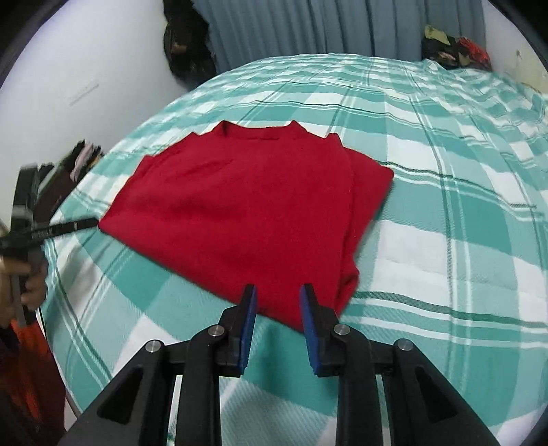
**Is the separation between the spot at x=283, y=282 and the camera under 0.33 m? Yes or no?**
yes

**Has the spot at x=331, y=223 got more than 0.3 m of space between it and the camera? Yes or no?**
no

**Tell me the distance from the viewpoint to the spot at x=261, y=309. Report lengths in m. Digits only.**
0.147

